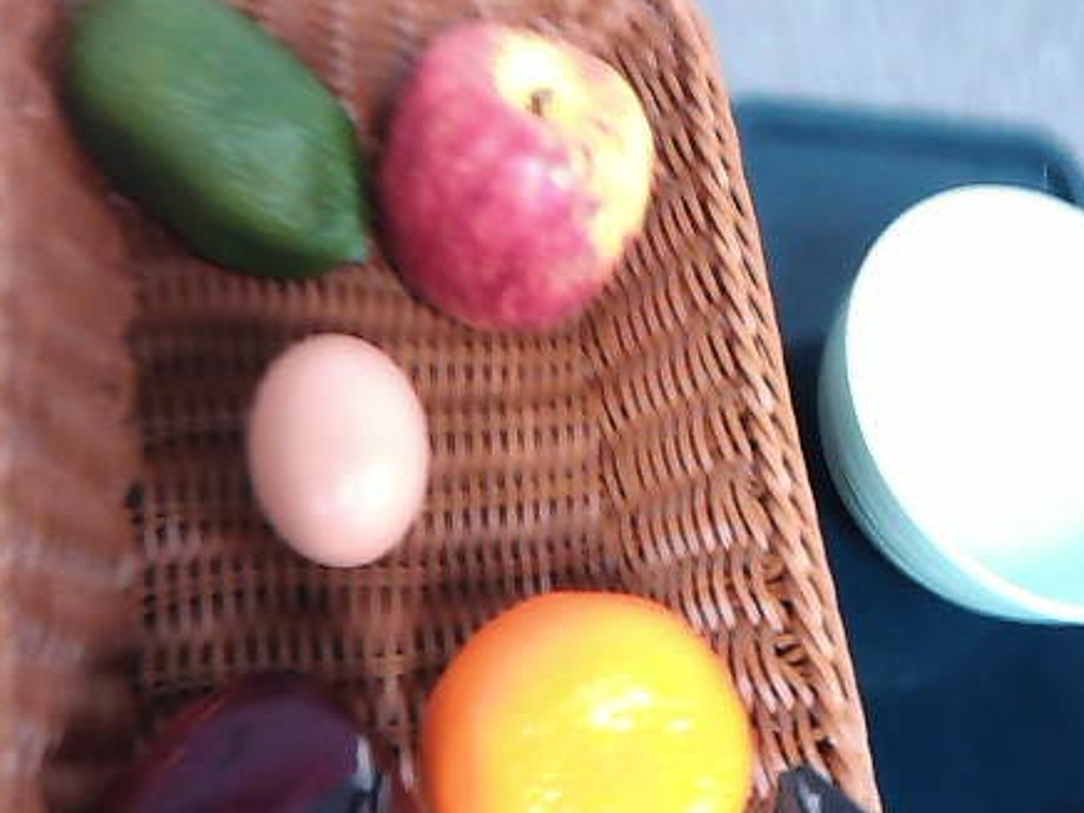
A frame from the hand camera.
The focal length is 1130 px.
1. After rotating the image 180 degrees, is the apple at (515, 175) on the left or right of the green fruit at (217, 125)? Return JSON.
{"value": "left"}
2. Using column numbers that increase to the right, is the column of the green fruit at (217, 125) the smaller number compared with the apple at (515, 175)? Return JSON.
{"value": "yes"}
